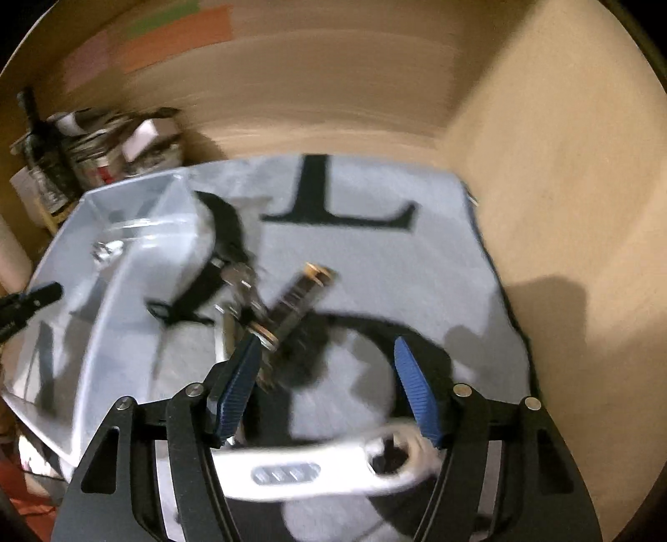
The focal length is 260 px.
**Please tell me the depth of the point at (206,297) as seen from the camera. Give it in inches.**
8

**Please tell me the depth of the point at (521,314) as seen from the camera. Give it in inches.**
7

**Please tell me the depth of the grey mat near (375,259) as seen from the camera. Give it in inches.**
9

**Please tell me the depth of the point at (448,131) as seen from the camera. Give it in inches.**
12

